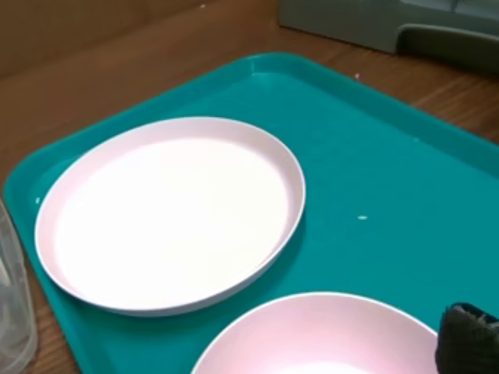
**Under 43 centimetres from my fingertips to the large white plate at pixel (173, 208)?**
yes

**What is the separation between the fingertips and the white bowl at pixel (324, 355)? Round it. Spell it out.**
sixteen centimetres

